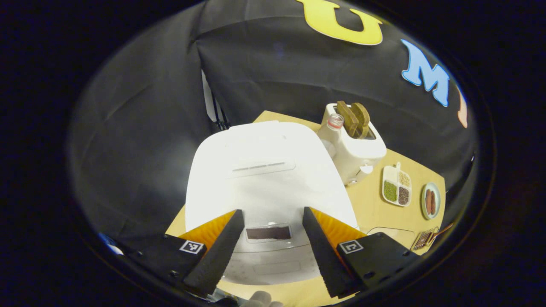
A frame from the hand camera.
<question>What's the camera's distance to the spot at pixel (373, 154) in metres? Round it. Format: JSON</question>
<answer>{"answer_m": 0.27}</answer>
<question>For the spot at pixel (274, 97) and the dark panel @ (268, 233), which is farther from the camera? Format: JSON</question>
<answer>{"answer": "spot at pixel (274, 97)"}</answer>
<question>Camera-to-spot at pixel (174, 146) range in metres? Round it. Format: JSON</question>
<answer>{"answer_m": 0.60}</answer>
